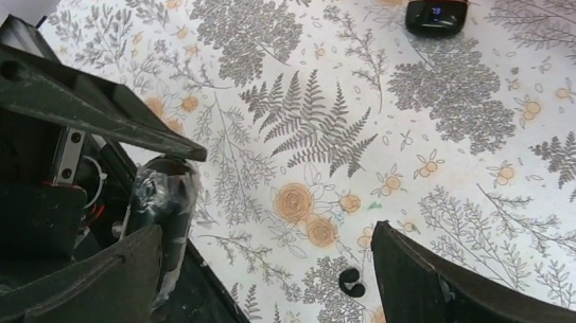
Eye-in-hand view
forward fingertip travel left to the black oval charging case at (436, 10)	28.0 centimetres
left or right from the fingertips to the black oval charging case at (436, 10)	right
